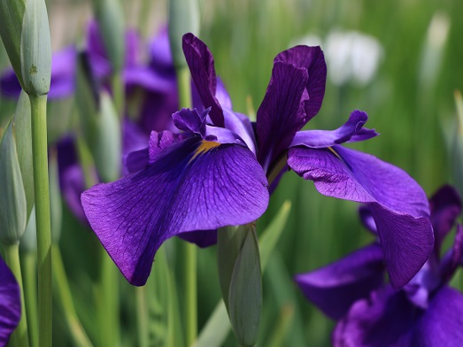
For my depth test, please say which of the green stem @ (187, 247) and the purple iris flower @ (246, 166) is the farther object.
the green stem
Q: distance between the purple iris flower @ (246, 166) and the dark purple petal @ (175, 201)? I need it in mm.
about 29 mm
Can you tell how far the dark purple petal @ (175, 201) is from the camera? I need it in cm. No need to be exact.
about 35 cm
